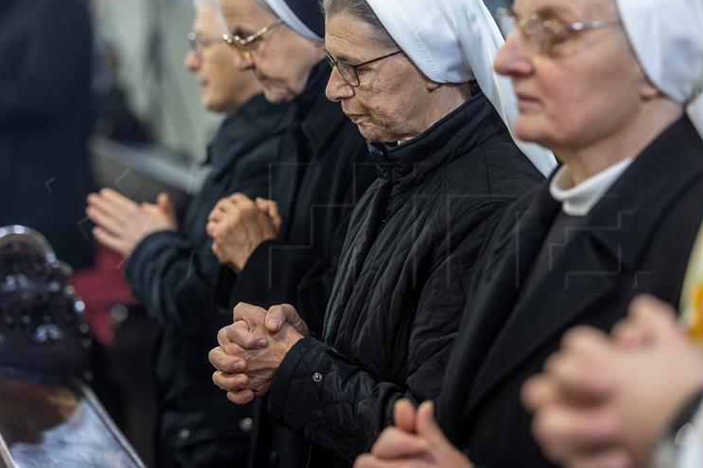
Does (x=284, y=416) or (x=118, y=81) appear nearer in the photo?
(x=284, y=416)

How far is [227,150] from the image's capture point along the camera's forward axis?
3455 mm

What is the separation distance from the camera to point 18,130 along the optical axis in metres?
5.33

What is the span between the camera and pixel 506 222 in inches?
81.0

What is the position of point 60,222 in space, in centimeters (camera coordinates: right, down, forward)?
(-119, -5, 484)

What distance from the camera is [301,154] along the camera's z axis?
3.09 metres

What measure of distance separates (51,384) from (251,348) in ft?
5.14

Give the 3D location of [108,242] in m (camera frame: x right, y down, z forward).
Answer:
(-0.73, 0.02, 3.56)

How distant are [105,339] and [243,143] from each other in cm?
144

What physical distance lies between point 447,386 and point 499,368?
142mm

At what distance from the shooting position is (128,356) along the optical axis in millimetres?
4333

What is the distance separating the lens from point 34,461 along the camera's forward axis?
3056mm

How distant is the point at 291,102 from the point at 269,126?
17 centimetres

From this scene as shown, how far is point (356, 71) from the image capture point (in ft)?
8.03

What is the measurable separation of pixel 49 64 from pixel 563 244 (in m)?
3.81

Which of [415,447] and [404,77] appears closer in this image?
[415,447]

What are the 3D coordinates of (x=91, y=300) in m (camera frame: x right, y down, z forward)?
(-1.04, 0.26, 4.75)

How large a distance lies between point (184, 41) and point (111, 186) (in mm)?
3942

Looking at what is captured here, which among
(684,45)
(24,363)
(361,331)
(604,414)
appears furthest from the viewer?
(24,363)

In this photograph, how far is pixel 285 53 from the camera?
10.3 feet

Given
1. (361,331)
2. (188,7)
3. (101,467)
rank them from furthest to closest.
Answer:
(188,7), (101,467), (361,331)

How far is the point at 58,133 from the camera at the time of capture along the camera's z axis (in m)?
5.34
